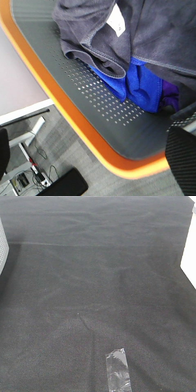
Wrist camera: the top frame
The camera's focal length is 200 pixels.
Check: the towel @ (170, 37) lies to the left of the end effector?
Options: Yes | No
No
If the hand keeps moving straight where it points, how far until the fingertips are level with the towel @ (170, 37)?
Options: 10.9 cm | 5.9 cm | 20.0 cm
20.0 cm
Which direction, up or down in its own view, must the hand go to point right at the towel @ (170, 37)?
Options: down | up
up
